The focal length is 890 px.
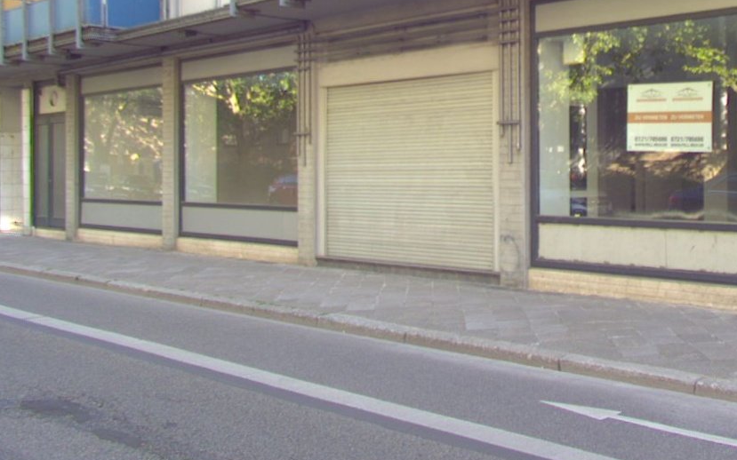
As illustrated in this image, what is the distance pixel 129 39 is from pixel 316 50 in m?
3.95

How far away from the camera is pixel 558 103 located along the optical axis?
1050 cm

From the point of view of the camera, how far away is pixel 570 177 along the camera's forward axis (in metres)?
10.7

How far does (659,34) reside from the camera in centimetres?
967

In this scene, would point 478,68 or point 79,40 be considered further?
point 79,40

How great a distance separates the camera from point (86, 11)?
15.4 m

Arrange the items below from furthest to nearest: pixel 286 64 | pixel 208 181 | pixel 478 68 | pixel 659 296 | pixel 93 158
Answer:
pixel 93 158
pixel 208 181
pixel 286 64
pixel 478 68
pixel 659 296

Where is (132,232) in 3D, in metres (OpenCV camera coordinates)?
(-4.37, 0.01, 17.56)

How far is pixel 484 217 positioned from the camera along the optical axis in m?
10.9

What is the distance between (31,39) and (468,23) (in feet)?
32.2

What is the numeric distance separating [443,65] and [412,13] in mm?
824

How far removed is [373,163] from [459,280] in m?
2.23

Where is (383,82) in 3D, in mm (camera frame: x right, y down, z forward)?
(224, -1968, 12096)

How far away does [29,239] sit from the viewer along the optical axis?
68.7 feet

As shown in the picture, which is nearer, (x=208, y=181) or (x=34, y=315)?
(x=34, y=315)

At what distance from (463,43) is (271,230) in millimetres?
4817

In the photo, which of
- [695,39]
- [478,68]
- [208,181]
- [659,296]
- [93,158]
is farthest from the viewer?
[93,158]

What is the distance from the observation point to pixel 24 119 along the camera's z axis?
74.3ft

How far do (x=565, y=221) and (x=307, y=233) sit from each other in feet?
15.3

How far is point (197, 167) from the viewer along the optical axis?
54.2ft

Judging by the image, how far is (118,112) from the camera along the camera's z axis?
19805mm

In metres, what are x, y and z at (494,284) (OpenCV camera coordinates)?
(1.55, 0.64, 10.74)

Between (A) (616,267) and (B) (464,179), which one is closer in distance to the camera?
(A) (616,267)
